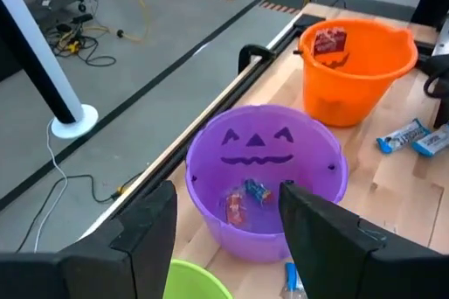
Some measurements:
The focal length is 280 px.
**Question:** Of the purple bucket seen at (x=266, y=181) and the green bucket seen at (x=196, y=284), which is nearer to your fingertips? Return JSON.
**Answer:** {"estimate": "green bucket"}

